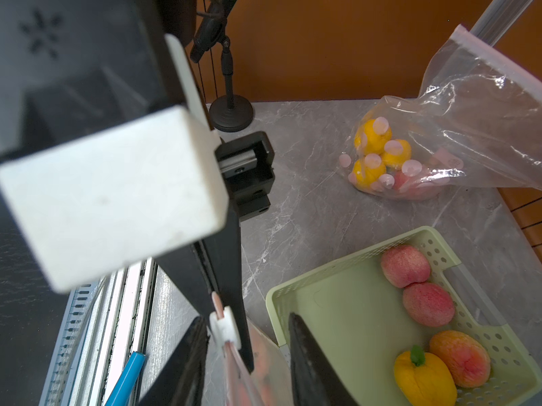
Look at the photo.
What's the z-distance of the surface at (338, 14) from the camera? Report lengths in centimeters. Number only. 49.5
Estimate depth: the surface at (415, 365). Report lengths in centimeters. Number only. 34.4
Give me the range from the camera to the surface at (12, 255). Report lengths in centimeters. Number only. 37.9
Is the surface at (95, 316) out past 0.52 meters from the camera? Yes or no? no
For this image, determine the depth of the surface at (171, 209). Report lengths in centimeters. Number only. 3.7
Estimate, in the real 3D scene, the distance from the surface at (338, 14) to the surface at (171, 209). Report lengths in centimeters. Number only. 61.3
